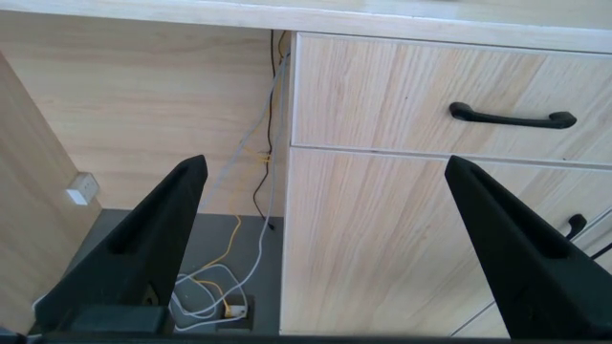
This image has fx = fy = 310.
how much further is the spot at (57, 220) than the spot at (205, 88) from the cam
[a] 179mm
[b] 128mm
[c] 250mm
[a] 179mm

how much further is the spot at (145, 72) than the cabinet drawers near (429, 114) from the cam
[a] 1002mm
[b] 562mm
[b] 562mm

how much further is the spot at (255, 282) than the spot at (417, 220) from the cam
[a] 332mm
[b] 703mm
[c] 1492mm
[b] 703mm

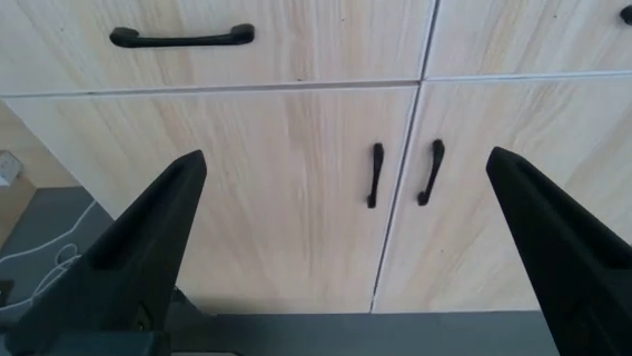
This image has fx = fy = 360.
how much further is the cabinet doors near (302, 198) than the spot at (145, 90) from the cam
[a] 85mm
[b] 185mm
[b] 185mm

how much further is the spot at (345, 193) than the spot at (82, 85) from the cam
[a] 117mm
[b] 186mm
[b] 186mm

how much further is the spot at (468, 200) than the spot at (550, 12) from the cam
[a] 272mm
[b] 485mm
[a] 272mm

